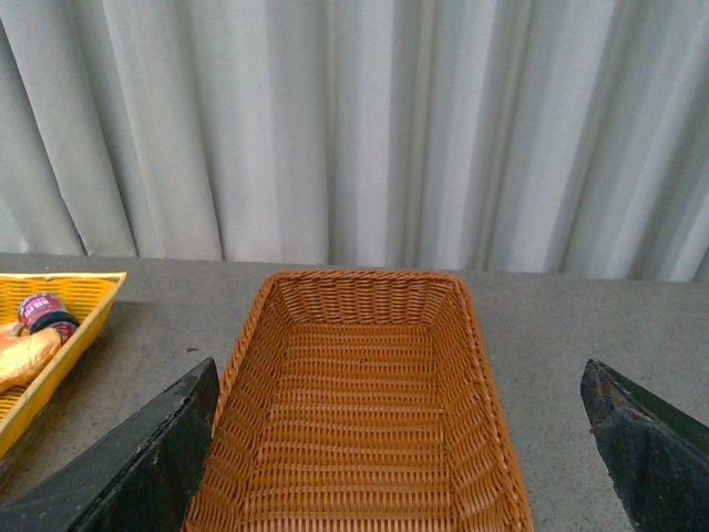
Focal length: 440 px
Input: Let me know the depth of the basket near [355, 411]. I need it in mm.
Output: 431 mm
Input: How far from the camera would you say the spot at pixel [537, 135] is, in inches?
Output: 24.0 in
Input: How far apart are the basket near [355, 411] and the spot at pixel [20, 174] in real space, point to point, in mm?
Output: 600 mm
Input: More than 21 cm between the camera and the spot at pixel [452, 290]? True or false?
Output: true
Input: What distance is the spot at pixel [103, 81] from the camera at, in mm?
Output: 588 mm
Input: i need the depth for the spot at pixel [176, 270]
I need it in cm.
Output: 68.9 cm
